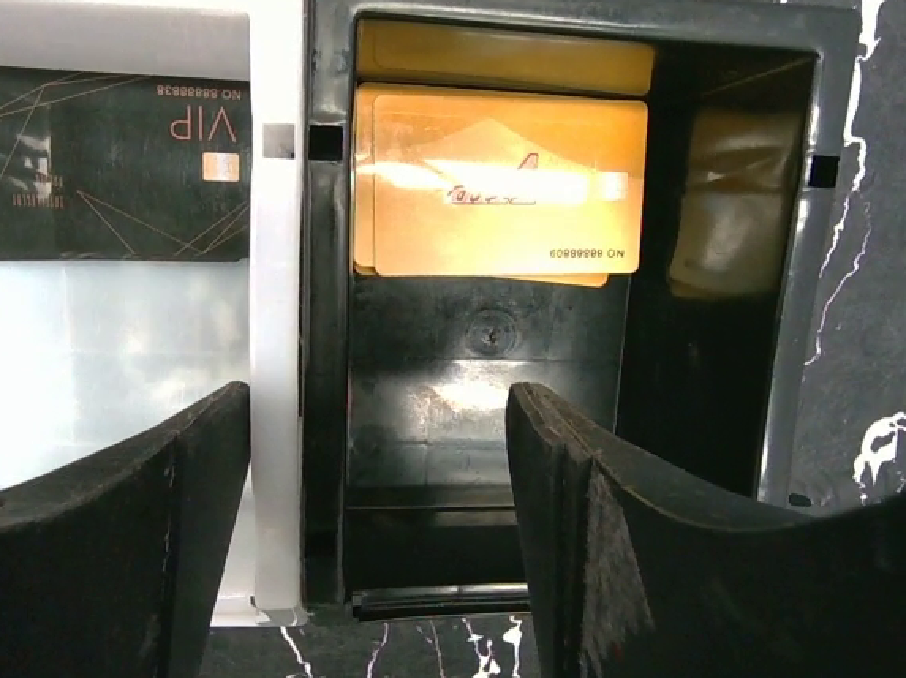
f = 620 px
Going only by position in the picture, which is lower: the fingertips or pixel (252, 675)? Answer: In the picture, pixel (252, 675) appears lower than the fingertips.
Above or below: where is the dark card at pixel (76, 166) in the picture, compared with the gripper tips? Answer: The dark card at pixel (76, 166) appears above the gripper tips in the picture.
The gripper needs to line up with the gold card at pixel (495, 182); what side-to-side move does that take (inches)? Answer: Roughly 1.4in to the right.
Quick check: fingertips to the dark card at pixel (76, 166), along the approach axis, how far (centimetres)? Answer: Looks like 7.5cm.
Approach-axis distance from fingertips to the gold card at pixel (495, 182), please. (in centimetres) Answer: 7.2cm or so.
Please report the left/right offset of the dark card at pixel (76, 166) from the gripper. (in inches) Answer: Approximately 3.7in to the left.
